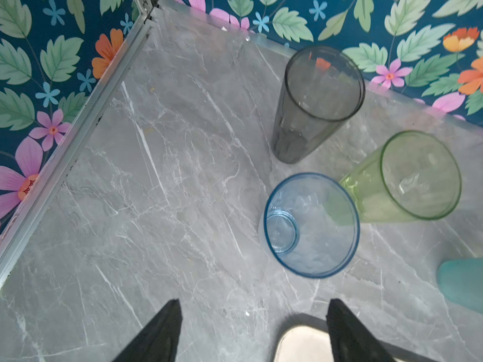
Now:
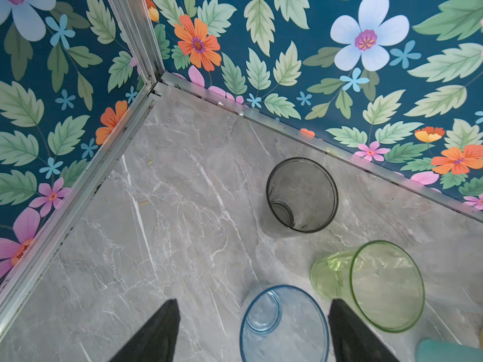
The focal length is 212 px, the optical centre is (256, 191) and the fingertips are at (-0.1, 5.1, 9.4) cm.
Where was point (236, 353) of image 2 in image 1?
[254, 274]
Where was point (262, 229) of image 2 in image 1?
[276, 155]
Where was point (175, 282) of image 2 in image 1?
[187, 208]
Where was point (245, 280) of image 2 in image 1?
[260, 205]
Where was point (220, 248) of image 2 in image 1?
[232, 174]
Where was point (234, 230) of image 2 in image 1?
[246, 157]
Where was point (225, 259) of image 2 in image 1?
[238, 185]
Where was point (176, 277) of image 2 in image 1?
[188, 203]
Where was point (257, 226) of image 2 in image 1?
[270, 153]
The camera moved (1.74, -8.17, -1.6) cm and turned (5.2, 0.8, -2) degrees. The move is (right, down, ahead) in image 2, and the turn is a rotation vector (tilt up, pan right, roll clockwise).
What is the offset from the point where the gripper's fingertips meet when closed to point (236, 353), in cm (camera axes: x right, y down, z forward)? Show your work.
In image 1: (254, 274)
Lens distortion: small, but non-square pixels can throw off triangulation
Depth ≈ 30.3 cm
Right of the camera ≈ -2.9 cm
Down from the camera ≈ 21.7 cm
From the fingertips = (right, down, depth) − fingertips = (-2.9, 21.7, 30.3) − (-0.1, 5.1, 9.4) = (-2.8, 16.6, 20.9) cm
Is that point where the fingertips would close? no
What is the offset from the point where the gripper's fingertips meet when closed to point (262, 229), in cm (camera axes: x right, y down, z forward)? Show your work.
In image 1: (276, 155)
Lens distortion: small, but non-square pixels can throw off triangulation
Depth ≈ 36.1 cm
Right of the camera ≈ 1.0 cm
Down from the camera ≈ 6.2 cm
From the fingertips = (right, down, depth) − fingertips = (1.0, 6.2, 36.1) − (-0.1, 5.1, 9.4) = (1.1, 1.1, 26.7) cm
Is that point where the fingertips would close? no
